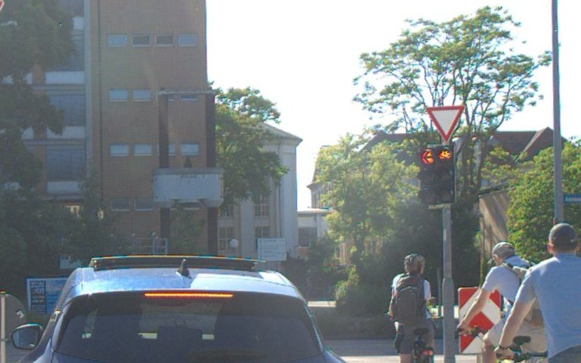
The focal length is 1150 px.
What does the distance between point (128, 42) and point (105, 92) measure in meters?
3.75

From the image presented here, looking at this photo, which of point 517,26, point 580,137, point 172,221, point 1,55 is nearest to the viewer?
point 580,137

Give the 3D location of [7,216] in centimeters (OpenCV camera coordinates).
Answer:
(-1551, 179, 6208)

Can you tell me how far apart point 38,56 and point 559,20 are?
137 feet

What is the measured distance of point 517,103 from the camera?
221 feet

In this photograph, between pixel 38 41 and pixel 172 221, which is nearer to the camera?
pixel 38 41

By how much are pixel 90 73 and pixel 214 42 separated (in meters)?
8.83

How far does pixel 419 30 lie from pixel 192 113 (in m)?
18.6

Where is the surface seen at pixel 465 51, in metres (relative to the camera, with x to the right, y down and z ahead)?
(9.77, -6.95, 66.89)

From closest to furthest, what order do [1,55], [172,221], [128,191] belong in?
[1,55]
[172,221]
[128,191]

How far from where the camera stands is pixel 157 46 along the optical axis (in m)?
80.1

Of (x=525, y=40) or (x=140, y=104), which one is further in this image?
(x=140, y=104)

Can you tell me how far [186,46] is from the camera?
80.4 m

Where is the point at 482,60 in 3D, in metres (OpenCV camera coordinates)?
(11.50, -6.93, 71.69)

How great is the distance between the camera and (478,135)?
71490mm

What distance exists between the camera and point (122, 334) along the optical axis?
4.92m

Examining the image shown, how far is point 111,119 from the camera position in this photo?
79243 millimetres

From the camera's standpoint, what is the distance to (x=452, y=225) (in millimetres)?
39772

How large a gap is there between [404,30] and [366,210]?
43.8 ft

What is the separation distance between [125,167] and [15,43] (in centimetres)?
2607

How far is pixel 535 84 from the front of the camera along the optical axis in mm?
73549

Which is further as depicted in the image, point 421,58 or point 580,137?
point 421,58

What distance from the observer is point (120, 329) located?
493 cm
